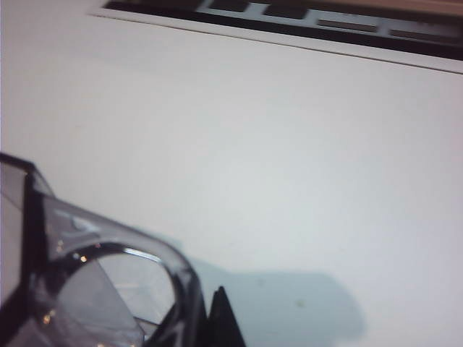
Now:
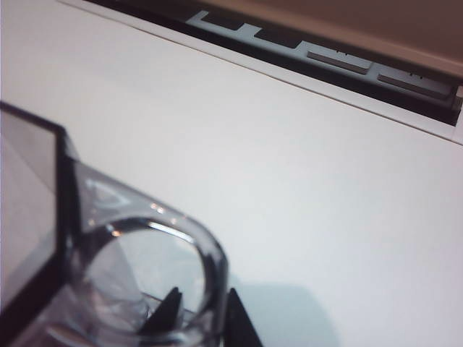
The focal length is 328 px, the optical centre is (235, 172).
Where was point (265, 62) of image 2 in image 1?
[279, 37]
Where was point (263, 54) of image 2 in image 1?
[276, 29]
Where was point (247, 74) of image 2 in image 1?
[265, 50]
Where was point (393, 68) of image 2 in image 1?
[402, 21]
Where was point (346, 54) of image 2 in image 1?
[354, 16]
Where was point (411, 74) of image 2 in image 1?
[420, 24]
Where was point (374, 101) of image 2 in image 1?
[391, 55]
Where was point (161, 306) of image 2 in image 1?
on the gripper
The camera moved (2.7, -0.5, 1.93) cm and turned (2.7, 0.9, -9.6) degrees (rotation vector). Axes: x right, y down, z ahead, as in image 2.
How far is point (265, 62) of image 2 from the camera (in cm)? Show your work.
Same point in image 1: (279, 37)
Lens distortion: small
Without the rotation = (279, 37) rotated by (-2.7, -0.9, 9.6) degrees = (293, 64)
Shift in x = 293 - 265 = 28 px
Pixels from centre = 293 - 235 = 58 px
Depth = (focal length * move right - pixels from centre * move ahead) / shift = (328 * 2.7 - 58 * 1.93) / 28 = (885.6 - 111.94) / 28 = 773.66 / 28 = 27.6 cm
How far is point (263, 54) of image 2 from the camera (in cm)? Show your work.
Same point in image 1: (276, 29)
Lens distortion: small
Without the rotation = (276, 29) rotated by (-2.7, -0.9, 9.6) degrees = (292, 55)
Shift in x = 292 - 263 = 29 px
Pixels from centre = 292 - 235 = 57 px
Depth = (focal length * move right - pixels from centre * move ahead) / shift = (328 * 2.7 - 57 * 1.93) / 29 = (885.6 - 110.01) / 29 = 775.59 / 29 = 26.7 cm
